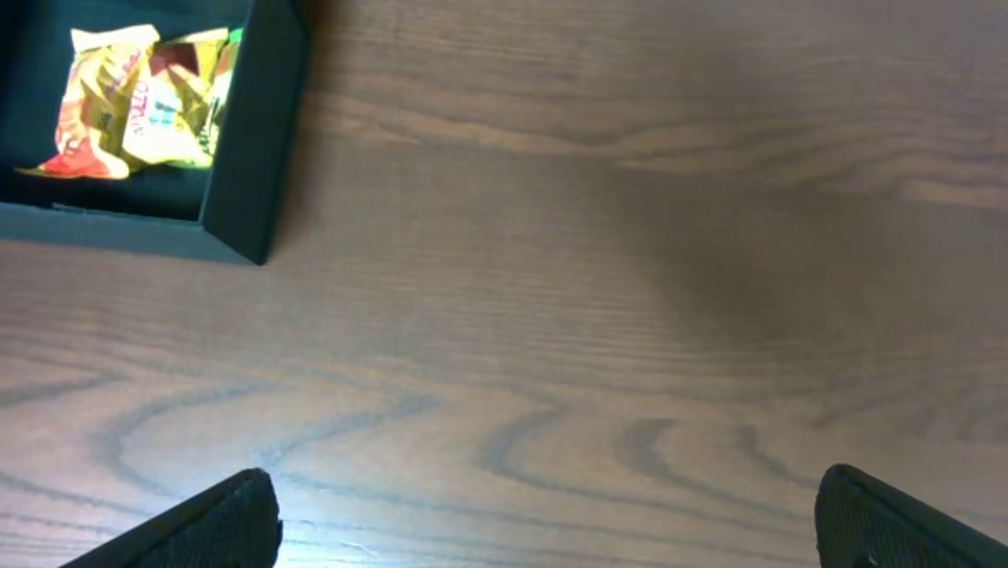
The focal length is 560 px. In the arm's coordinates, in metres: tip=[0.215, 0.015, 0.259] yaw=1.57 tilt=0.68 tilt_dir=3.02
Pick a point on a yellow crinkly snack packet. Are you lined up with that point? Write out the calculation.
Yellow crinkly snack packet: at (110, 52)
Spot straight below the gripper: (500, 464)
Gap right in the image ≈ -0.251 m
Gap up in the image ≈ 0.250 m
Image right, in the arm's axes = (cos(yaw), sin(yaw)) = (cos(1.57), sin(1.57)) = (0.001, 1.000)
Image up, in the arm's axes = (-sin(yaw), cos(yaw)) = (-1.000, 0.001)
Move = gap right × image right + gap up × image up = -0.251 × (0.001, 1.000) + 0.250 × (-1.000, 0.001) = (-0.250, -0.251) m
New position = tip + move = (0.215, 0.015) + (-0.250, -0.251) = (-0.035, -0.236) m
Length of the move = √((-0.250)² + (-0.251)²) = 0.354 m
Lined up (within 0.02 m)? 0.354 ≥ 0.02, so no
